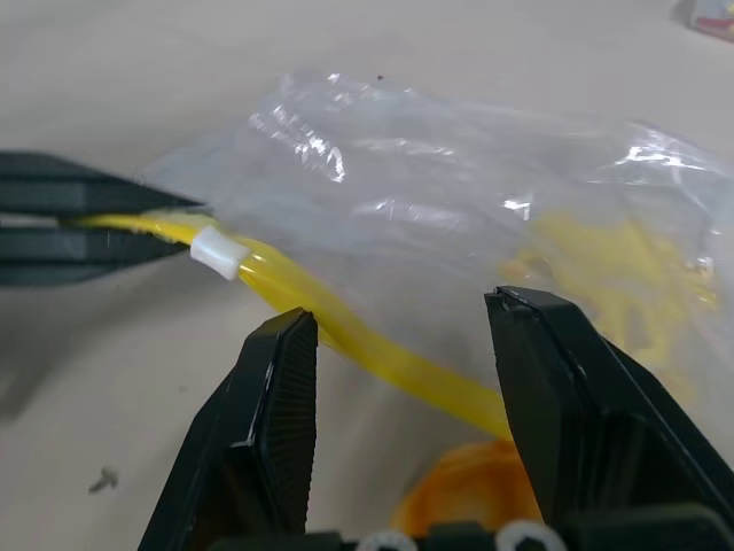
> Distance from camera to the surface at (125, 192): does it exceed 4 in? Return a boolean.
true
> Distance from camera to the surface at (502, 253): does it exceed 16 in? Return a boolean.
false
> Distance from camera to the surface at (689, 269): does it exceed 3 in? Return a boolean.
true
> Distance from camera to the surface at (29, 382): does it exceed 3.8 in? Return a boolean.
true
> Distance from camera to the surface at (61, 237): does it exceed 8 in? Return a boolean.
false
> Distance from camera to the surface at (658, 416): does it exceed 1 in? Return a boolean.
true
